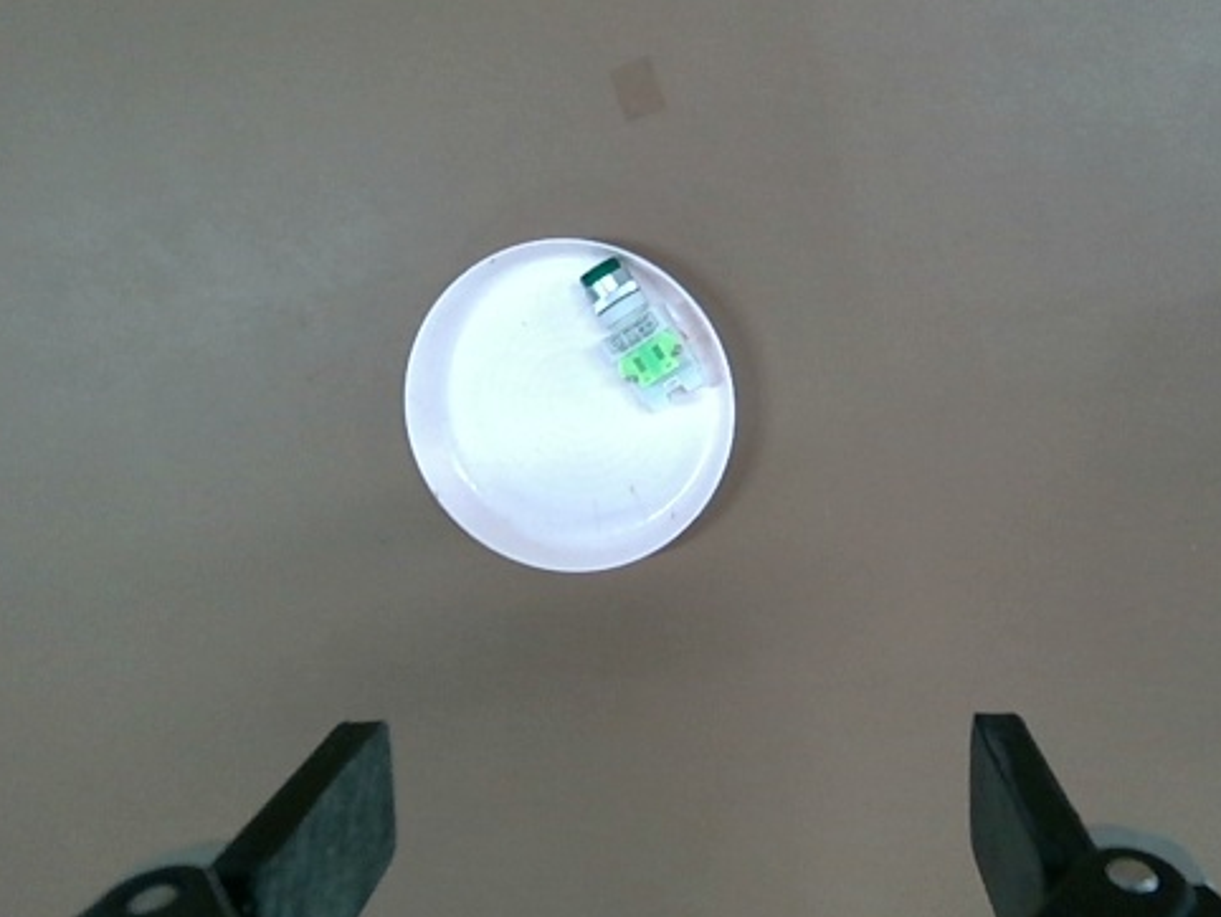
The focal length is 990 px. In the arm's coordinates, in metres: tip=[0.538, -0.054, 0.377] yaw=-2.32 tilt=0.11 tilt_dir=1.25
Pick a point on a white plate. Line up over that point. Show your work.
White plate: at (543, 452)
Spot straight below the gripper: (802, 386)
Gap right in the picture ≈ -0.147 m
Gap up in the picture ≈ -0.036 m
Picture right, in the arm's axes = (cos(yaw), sin(yaw)) = (cos(-2.32), sin(-2.32)) = (-0.681, -0.732)
Picture up, in the arm's axes = (-sin(yaw), cos(yaw)) = (0.732, -0.681)
Move = gap right × picture right + gap up × picture up = -0.147 × (-0.681, -0.732) + (-0.036) × (0.732, -0.681) = (0.074, 0.132) m
Target = tip + move = (0.538, -0.054) + (0.074, 0.132) = (0.612, 0.078) m
Length of the move = √(0.074² + 0.132²) = 0.151 m
Lined up before moving (within 0.02 m)? 0.151 ≥ 0.02, so no
